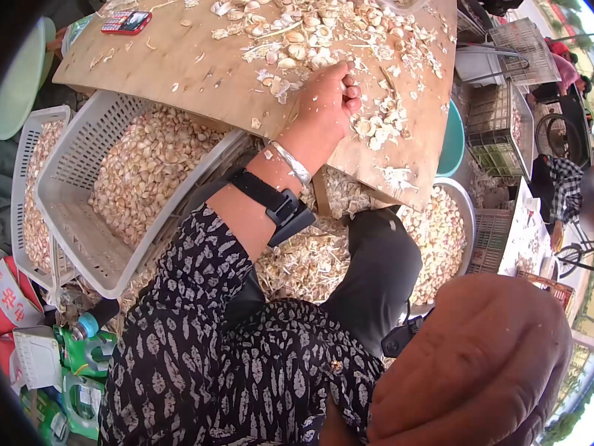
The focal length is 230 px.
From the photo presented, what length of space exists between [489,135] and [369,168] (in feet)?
3.232

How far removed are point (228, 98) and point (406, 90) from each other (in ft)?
1.086

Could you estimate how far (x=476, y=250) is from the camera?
0.866 meters

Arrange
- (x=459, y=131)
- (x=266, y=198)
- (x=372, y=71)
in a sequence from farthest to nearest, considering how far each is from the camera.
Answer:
(x=459, y=131)
(x=372, y=71)
(x=266, y=198)

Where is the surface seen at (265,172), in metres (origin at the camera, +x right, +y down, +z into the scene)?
(-0.032, -0.051, 0.225)

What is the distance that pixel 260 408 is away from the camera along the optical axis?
0.130 meters

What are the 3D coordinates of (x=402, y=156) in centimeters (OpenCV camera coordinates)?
(18.9, -12.2, 37.1)

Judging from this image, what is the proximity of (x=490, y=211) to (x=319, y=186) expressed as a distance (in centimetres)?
102.5

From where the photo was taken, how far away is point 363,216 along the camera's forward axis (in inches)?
20.09

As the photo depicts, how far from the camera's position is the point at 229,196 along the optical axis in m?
0.230

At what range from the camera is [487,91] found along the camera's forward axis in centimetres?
87.7

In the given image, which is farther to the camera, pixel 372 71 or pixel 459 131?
pixel 459 131

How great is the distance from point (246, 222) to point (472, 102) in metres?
1.564

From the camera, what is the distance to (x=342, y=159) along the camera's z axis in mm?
346

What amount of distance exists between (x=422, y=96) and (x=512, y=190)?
118.3cm

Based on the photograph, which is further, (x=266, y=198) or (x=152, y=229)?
(x=152, y=229)

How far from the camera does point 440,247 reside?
2.549ft

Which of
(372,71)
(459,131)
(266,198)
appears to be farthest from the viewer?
(459,131)

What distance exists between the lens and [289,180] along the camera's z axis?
0.768 feet

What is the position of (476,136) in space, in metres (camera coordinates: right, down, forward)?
(0.914, -0.462, 0.845)

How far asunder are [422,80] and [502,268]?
2.701ft

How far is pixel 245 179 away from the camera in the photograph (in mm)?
230

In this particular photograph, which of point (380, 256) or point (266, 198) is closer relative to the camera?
point (266, 198)
